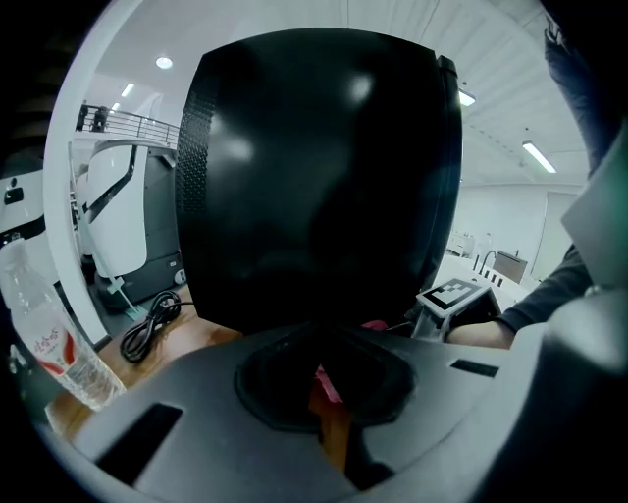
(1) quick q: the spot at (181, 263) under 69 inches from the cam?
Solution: yep
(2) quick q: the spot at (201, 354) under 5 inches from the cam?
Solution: yep
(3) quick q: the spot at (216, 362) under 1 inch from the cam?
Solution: nope
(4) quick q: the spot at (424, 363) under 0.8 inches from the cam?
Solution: nope
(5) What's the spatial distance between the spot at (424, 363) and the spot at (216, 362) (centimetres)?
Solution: The spot at (424, 363) and the spot at (216, 362) sit about 9.9 centimetres from each other.
